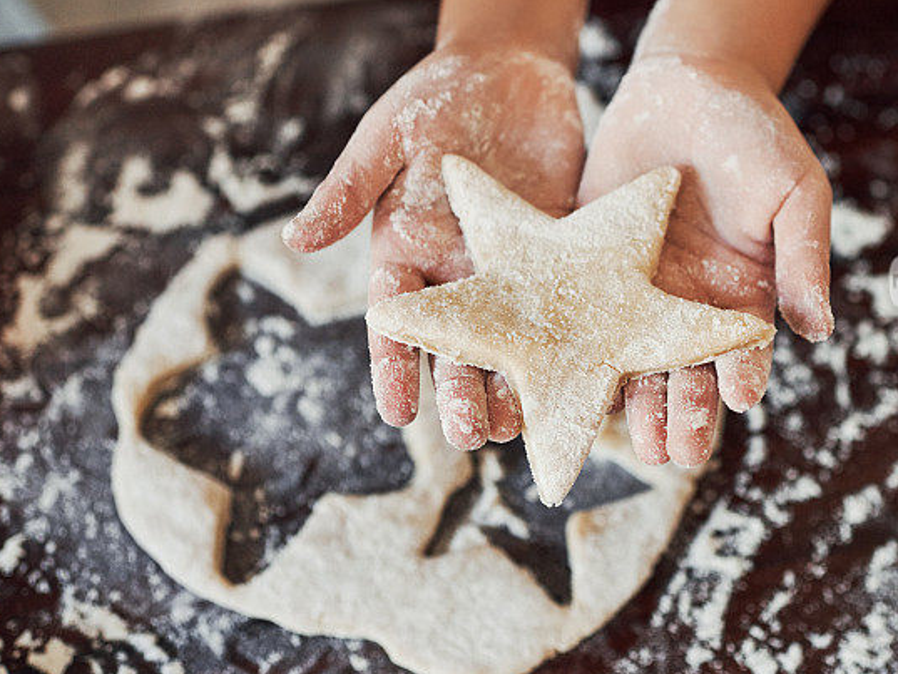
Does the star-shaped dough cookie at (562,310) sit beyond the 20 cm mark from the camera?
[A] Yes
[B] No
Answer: A
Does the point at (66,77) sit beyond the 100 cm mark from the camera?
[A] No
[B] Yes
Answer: A
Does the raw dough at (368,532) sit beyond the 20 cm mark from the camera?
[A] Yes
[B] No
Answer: A
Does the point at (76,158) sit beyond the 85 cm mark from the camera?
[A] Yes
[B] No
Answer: B
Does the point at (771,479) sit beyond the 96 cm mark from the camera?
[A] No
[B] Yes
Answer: A
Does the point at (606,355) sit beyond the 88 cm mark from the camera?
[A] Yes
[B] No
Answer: B
